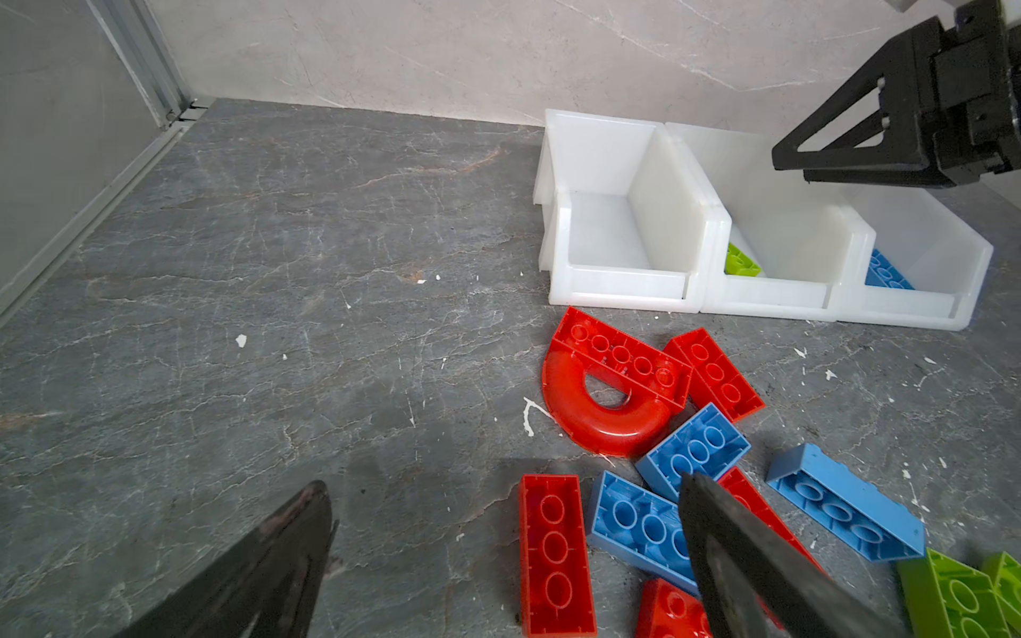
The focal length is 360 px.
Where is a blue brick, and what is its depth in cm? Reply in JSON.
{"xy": [633, 521], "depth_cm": 18.9}
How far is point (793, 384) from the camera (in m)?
0.283
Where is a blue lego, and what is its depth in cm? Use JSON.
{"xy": [873, 523], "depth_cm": 20.2}
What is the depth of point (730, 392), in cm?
24.9
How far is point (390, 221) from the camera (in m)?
0.338
